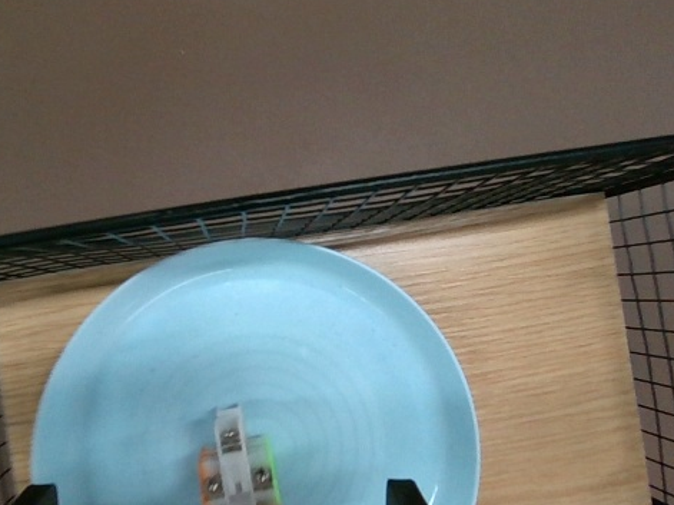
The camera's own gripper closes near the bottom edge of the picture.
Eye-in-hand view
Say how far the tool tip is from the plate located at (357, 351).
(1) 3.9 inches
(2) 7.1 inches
(1) 3.9 inches

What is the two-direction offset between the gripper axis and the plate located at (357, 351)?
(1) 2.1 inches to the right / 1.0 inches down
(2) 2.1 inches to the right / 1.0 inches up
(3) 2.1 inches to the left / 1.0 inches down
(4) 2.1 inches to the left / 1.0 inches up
(2) 2.1 inches to the right / 1.0 inches up

